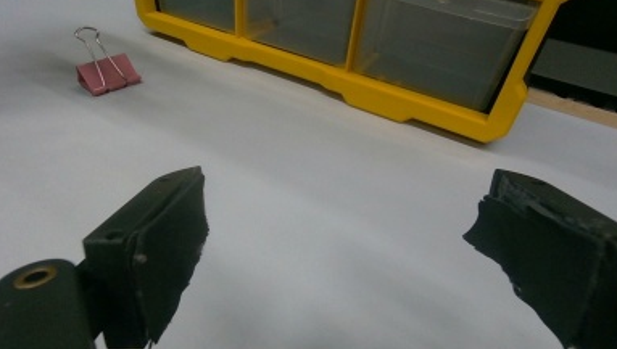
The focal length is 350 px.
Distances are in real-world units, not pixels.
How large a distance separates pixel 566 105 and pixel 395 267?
317 mm

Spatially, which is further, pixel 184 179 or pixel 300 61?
pixel 300 61

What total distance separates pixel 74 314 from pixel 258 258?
12.9 cm

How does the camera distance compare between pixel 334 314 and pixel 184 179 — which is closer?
pixel 184 179

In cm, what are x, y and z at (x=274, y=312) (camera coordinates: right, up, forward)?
(-1.5, -6.2, 15.7)

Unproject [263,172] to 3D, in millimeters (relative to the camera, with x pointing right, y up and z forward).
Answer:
(-30, 1, 230)

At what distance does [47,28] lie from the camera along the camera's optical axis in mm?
386

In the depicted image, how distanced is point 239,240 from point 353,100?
0.560ft

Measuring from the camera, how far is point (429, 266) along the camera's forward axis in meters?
0.183

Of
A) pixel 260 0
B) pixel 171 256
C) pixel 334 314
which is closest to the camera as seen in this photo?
pixel 171 256

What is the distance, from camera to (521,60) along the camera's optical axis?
0.228 metres

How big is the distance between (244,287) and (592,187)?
251mm

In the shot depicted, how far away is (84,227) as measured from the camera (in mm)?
183

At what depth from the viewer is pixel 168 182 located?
8.4 centimetres

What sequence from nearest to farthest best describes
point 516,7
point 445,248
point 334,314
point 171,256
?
1. point 171,256
2. point 334,314
3. point 445,248
4. point 516,7

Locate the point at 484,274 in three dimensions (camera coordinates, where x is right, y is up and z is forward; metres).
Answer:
(0.091, -0.052, 0.182)

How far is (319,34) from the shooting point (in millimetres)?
302

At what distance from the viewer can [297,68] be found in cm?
32.1

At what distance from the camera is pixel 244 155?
24.2 cm

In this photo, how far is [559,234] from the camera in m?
0.071

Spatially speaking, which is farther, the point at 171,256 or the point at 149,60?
the point at 149,60

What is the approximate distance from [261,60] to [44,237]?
231 mm

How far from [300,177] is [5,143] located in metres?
0.196
